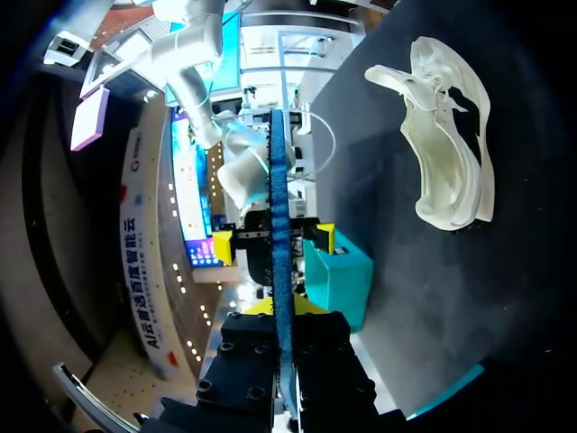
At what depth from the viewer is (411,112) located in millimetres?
169

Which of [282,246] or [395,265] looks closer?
[282,246]

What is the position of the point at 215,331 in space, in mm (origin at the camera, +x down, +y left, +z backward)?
(4794, 3125, -6868)

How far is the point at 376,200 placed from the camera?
0.465m

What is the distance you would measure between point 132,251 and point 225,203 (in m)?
4.000

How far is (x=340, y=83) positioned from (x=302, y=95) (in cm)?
411.0

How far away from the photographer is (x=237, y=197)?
1.319 feet

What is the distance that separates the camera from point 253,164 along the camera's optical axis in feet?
1.234

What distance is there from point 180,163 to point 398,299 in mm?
7449

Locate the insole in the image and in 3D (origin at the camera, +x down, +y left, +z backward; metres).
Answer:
(279, 207), at (-0.005, 0.003, -0.076)

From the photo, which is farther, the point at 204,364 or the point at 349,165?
the point at 204,364

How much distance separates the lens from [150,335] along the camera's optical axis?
4.449 m

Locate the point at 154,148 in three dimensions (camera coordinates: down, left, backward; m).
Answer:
(-2.238, 4.083, -4.541)

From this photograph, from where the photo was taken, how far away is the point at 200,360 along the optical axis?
5.626 m

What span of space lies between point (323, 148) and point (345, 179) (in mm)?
284

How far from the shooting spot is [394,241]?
39.6 centimetres

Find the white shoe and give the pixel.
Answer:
(442, 135)

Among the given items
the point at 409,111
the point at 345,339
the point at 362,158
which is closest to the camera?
the point at 345,339

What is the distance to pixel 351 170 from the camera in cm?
59.6
